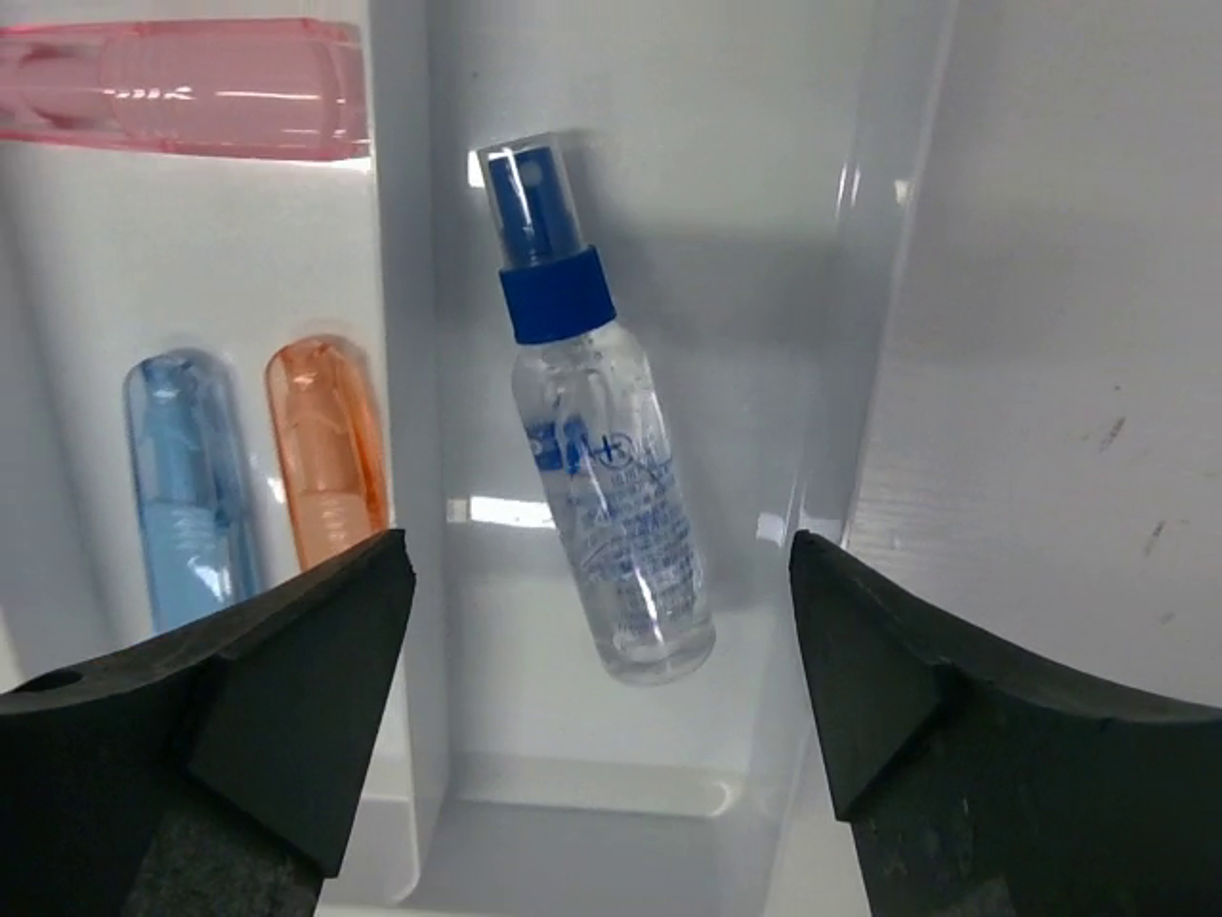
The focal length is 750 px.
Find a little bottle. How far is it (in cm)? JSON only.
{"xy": [583, 383], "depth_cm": 17.1}
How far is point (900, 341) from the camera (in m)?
0.18
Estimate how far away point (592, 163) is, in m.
0.17
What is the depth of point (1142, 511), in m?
0.20
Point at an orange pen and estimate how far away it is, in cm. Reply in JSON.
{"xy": [319, 396], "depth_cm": 17.9}
